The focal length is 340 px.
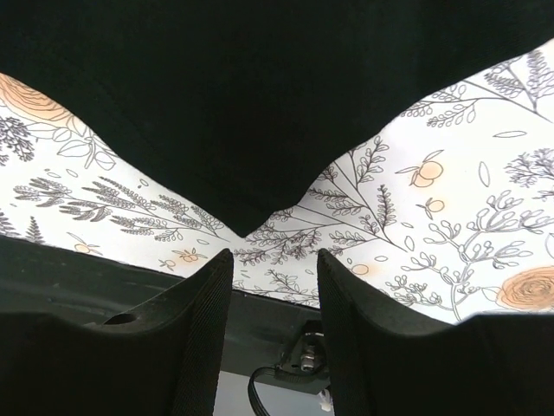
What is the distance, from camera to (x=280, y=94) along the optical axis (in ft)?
0.398

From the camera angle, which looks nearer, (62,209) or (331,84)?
(331,84)

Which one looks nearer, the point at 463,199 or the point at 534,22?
the point at 534,22

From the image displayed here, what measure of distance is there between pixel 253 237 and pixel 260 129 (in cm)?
6.4

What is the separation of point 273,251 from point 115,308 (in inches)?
5.11

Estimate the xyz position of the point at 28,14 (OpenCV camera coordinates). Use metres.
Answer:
(-0.080, -0.064, 0.109)

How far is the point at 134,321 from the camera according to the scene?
0.071m

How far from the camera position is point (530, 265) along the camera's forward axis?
0.560ft

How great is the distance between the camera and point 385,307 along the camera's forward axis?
8.4cm

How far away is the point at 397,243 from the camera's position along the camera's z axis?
17.0 centimetres

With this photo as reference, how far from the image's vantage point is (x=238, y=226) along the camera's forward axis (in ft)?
0.559

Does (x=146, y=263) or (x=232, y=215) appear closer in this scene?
(x=232, y=215)

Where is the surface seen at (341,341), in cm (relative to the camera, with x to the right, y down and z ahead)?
(1.7, 3.4, 9.0)

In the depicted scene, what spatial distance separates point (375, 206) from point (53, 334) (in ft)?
0.452

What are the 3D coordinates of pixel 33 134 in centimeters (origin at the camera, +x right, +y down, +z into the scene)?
(-10.6, -3.3, 14.6)

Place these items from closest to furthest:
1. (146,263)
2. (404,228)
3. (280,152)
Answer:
(280,152) < (404,228) < (146,263)

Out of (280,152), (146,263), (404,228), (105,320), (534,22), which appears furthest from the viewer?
(105,320)

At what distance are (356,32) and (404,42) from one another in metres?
0.015

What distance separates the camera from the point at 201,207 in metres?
0.164

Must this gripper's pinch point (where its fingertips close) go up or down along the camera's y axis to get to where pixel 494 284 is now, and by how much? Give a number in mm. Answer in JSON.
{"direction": "down", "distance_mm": 21}

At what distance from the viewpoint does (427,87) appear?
11.4 centimetres

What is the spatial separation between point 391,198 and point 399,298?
78 millimetres

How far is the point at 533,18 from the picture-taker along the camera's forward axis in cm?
9.6

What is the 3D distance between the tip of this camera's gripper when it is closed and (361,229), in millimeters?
46

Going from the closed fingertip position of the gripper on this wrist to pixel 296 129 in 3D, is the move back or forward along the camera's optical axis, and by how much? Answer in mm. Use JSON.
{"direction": "back", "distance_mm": 19}

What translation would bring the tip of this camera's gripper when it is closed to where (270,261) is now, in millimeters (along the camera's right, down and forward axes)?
(-2, 8, 39)

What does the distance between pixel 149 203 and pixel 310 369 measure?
18.1cm
